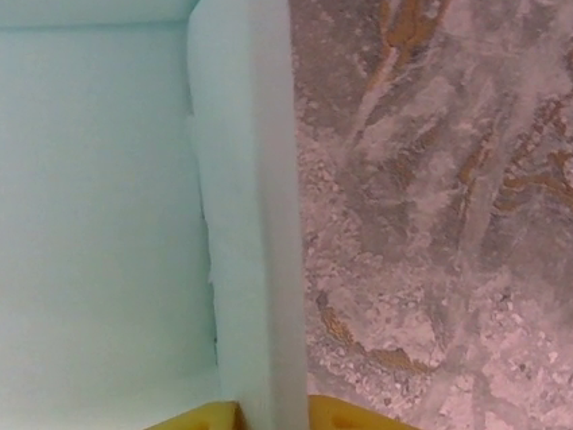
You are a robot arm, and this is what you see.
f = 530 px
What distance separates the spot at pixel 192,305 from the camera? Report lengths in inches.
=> It's about 4.3in away.
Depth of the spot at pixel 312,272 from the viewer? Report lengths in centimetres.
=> I'd say 12.0cm.
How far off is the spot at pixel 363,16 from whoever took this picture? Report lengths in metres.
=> Somewhere near 0.112m.
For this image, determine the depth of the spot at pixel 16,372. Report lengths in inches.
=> It's about 4.0in away.
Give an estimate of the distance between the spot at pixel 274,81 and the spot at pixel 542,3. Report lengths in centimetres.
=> roughly 9.4cm
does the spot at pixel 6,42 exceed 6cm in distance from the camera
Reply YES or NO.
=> YES
